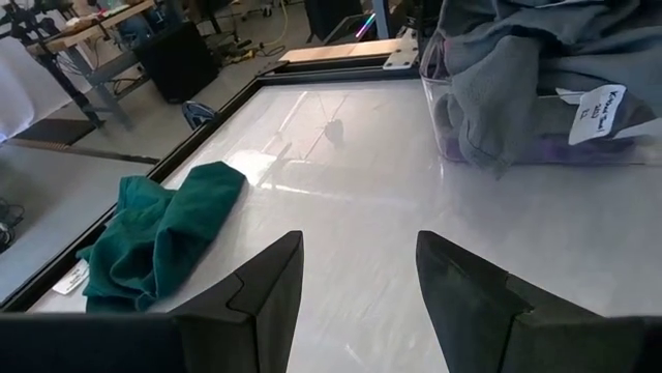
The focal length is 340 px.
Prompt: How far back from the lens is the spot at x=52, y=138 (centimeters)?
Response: The depth is 341.6cm.

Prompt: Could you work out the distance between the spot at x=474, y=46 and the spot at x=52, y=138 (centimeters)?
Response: It comes to 436.5cm.

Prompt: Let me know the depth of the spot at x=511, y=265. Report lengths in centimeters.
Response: It's about 28.0cm away.

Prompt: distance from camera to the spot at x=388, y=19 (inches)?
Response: Roughly 63.0in.

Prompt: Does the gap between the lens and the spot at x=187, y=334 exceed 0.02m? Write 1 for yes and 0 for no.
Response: 1

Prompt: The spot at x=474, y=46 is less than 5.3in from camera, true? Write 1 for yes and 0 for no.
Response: 0

